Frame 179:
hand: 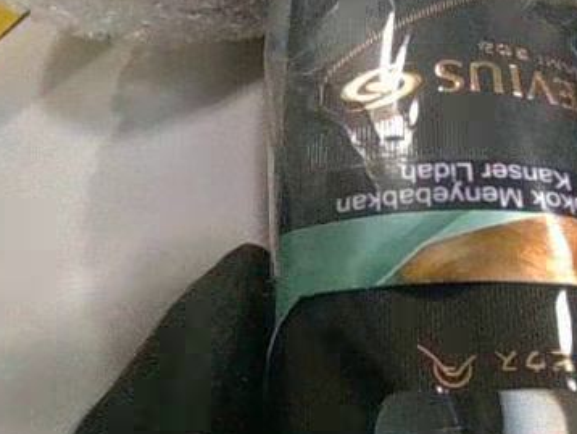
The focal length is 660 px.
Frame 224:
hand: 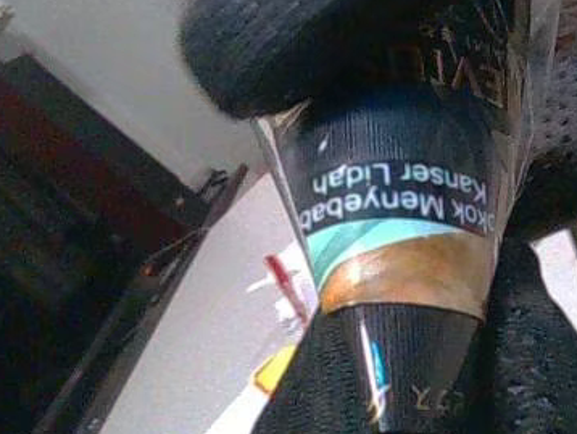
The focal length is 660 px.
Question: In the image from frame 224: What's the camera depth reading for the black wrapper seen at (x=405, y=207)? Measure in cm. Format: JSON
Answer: {"value_cm": 6.3}

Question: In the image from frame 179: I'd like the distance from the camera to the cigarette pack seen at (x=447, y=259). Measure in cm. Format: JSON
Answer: {"value_cm": 7.2}

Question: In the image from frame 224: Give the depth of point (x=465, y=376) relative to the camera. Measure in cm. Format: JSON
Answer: {"value_cm": 6.3}

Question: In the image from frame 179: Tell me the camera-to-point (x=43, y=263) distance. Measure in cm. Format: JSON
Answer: {"value_cm": 13.1}

